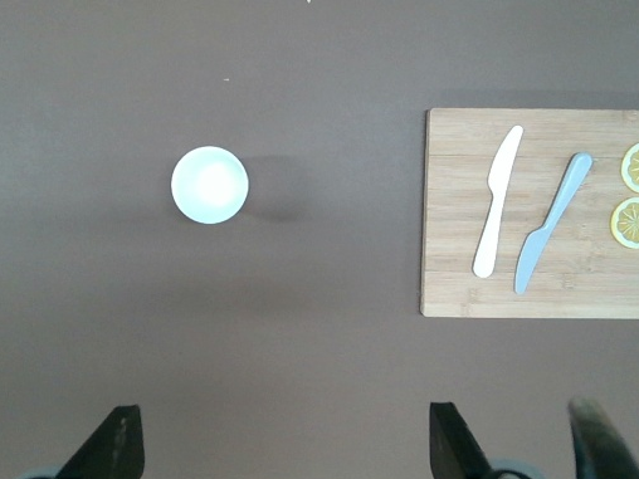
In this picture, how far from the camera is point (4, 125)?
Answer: Its depth is about 55.4 centimeters.
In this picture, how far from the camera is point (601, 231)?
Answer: Its depth is about 55.5 centimeters.
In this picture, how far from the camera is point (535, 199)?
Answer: Its depth is about 55.0 centimeters.
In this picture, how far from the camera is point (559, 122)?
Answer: Its depth is about 54.1 centimeters.
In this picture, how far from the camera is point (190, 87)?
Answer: Its depth is about 54.8 centimeters.
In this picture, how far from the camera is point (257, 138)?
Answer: Its depth is about 55.5 centimeters.
